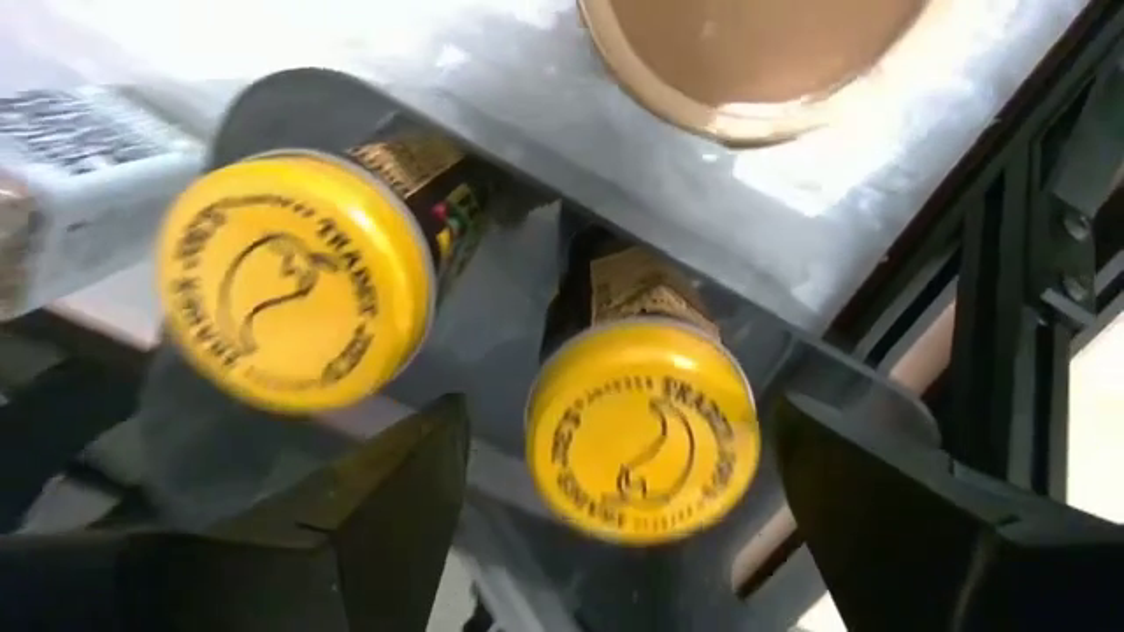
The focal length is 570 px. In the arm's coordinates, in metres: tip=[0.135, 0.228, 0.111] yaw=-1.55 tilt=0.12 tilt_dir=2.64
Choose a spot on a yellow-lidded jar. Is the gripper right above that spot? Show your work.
Yellow-lidded jar: at (641, 425)
Spot straight below the gripper: (627, 405)
Error right in the picture ≈ 0.003 m
Error up in the picture ≈ -0.005 m
Picture right, in the arm's axes = (cos(yaw), sin(yaw)) = (cos(-1.55), sin(-1.55)) = (0.021, -1.000)
Picture up, in the arm's axes = (-sin(yaw), cos(yaw)) = (1.000, 0.021)
Move = error right · picture right + error up · picture up = 0.003 · (0.021, -1.000) + (-0.005) · (1.000, 0.021) = (-0.005, -0.003) m
New position = tip + move = (0.135, 0.228) + (-0.005, -0.003) = (0.130, 0.225) m
Distance to move = √((-0.005)² + (-0.003)²) = 0.006 m
Lined up (within 0.02 m)? 0.006 < 0.02, so yes
